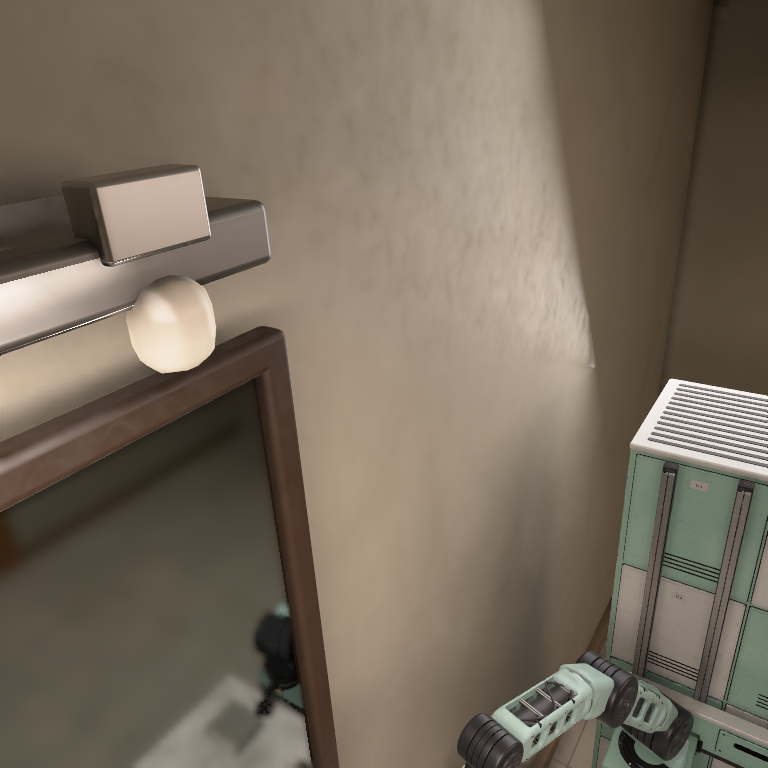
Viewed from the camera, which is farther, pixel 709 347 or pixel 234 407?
pixel 709 347

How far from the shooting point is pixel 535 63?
1253 millimetres

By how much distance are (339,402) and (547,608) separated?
1.566 meters

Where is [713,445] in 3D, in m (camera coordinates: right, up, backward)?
(0.693, -0.129, -1.360)

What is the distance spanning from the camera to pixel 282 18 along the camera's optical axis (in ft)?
2.293

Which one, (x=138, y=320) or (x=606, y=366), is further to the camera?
(x=606, y=366)

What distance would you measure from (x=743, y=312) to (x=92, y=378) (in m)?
2.901

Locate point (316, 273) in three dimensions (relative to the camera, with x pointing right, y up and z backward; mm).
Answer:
(-87, 142, -830)

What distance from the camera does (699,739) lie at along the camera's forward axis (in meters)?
1.510

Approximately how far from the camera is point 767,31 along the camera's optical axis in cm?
240.9

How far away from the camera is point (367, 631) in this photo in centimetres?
113.7

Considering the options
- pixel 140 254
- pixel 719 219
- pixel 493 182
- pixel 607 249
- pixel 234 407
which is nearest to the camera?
pixel 140 254

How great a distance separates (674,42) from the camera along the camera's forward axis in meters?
2.100

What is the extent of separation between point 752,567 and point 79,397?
4.391ft

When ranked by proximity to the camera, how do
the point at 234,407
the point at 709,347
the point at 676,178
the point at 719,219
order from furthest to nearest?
the point at 709,347 > the point at 719,219 > the point at 676,178 > the point at 234,407

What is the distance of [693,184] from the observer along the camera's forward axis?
2739 millimetres

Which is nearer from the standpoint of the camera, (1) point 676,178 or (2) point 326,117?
(2) point 326,117

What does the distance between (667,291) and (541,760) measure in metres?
1.985

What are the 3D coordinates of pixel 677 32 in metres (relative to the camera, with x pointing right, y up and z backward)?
(0.957, 1.146, -2.107)

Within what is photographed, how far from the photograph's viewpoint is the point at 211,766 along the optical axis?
75.1cm

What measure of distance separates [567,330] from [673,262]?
1373 millimetres

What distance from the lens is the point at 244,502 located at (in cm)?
70.8

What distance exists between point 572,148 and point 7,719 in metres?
1.488
